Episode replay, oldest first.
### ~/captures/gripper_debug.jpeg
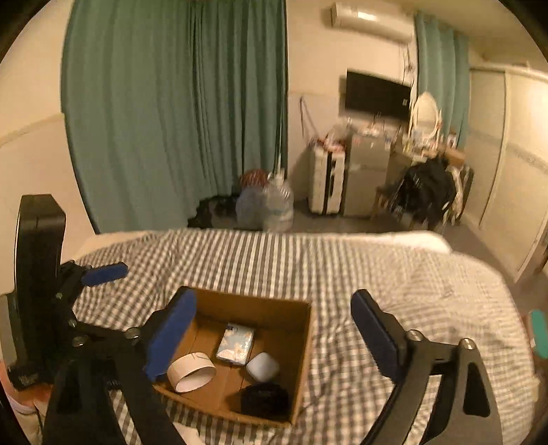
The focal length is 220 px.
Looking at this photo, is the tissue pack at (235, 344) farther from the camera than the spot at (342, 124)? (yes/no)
No.
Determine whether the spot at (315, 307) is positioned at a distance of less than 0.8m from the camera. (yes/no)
Yes.
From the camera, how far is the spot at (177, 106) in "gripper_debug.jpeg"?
1.521m.
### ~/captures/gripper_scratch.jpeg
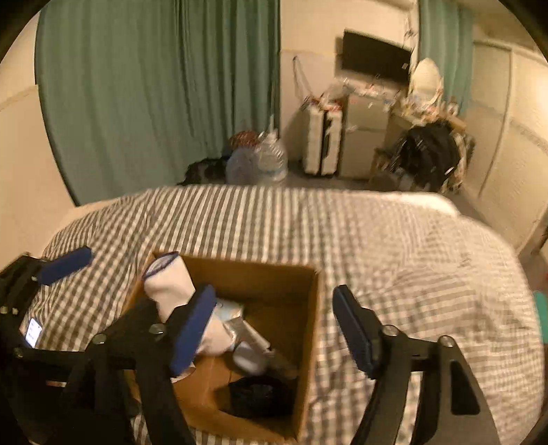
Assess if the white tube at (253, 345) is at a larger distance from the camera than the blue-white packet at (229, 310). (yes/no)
No.
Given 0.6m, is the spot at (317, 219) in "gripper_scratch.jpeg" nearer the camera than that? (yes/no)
Yes.
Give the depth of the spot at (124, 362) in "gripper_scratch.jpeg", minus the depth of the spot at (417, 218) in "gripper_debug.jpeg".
-1.118m.
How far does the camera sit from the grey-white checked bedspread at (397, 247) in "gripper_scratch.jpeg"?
0.369m.
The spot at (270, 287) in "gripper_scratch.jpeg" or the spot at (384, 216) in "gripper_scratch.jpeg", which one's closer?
The spot at (270, 287) in "gripper_scratch.jpeg".
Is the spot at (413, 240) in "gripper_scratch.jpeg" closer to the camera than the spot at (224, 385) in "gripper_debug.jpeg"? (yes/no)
No.
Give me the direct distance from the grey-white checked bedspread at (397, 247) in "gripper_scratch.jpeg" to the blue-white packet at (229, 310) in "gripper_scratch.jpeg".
0.324m.
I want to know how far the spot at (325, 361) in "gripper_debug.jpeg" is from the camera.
0.303m.
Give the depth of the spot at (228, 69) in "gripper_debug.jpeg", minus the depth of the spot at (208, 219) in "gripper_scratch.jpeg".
1.352m.
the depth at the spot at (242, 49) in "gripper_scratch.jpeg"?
1.556m.
